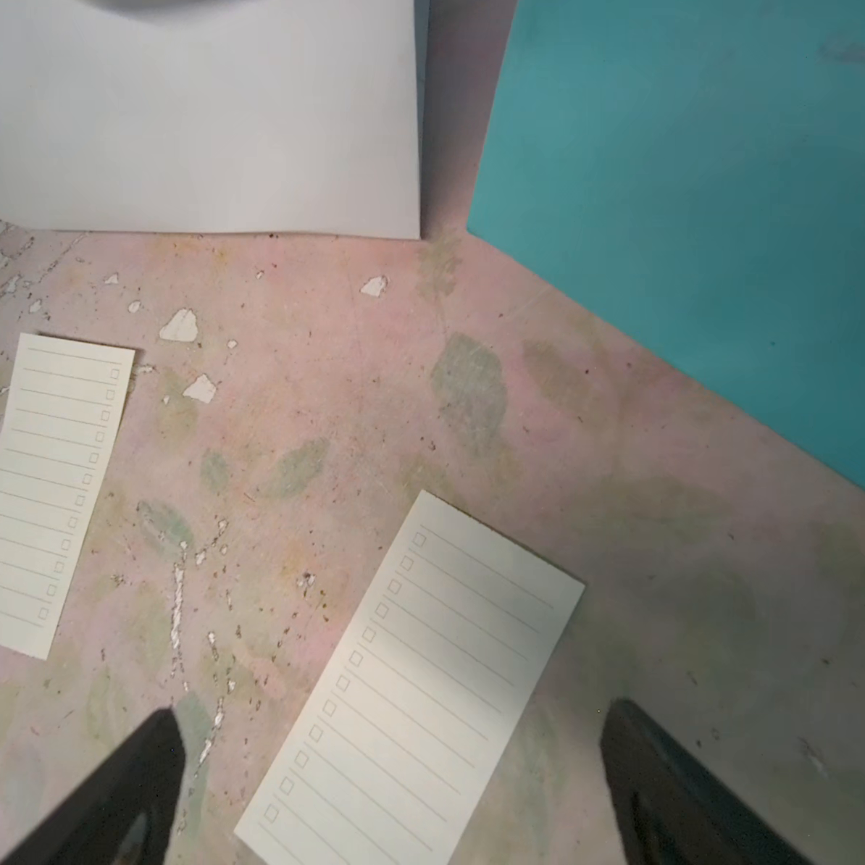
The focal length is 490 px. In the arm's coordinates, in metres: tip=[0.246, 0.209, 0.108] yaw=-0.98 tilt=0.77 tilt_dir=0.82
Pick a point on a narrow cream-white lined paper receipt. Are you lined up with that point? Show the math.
Narrow cream-white lined paper receipt: pixel (371, 787)
Spot straight below the gripper: (439, 664)
Error right in the image ≈ -0.027 m
Error up in the image ≈ -0.040 m
Image right, in the arm's axes = (cos(yaw), sin(yaw)) = (cos(-0.98), sin(-0.98)) = (0.557, -0.830)
Image up, in the arm's axes = (-sin(yaw), cos(yaw)) = (0.830, 0.557)
Move = error right × image right + error up × image up = -0.027 × (0.557, -0.830) + (-0.040) × (0.830, 0.557) = (-0.048, 0.000) m
New position = tip + move = (0.246, 0.209) + (-0.048, 0.000) = (0.198, 0.209) m
Distance to move = √((-0.048)² + 0.000²) = 0.048 m
Lined up (within 0.02 m)? 0.048 ≥ 0.02, so no
